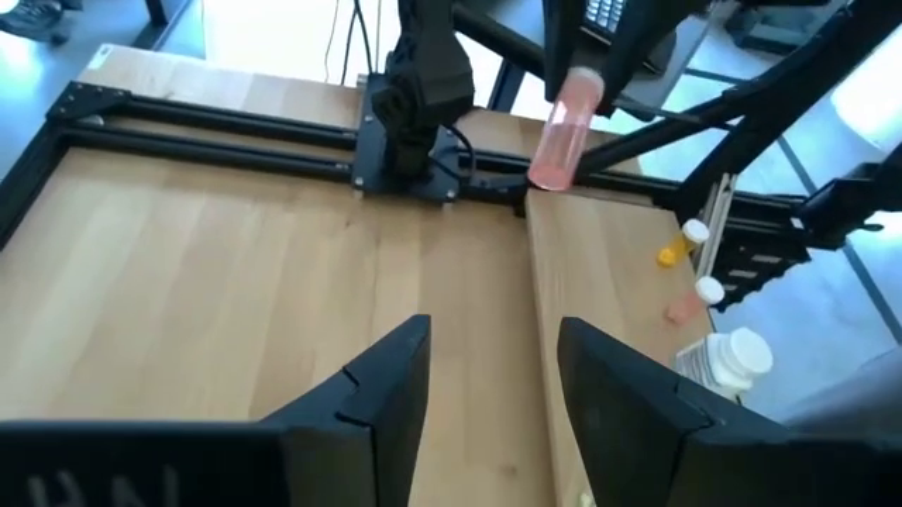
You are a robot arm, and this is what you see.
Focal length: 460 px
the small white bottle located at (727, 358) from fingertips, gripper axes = Right by 21.8 cm, down by 15.5 cm, forward by 23.3 cm
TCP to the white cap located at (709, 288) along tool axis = 30.4 cm
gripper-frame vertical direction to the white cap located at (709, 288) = Down
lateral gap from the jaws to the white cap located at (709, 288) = Right by 23.3 cm
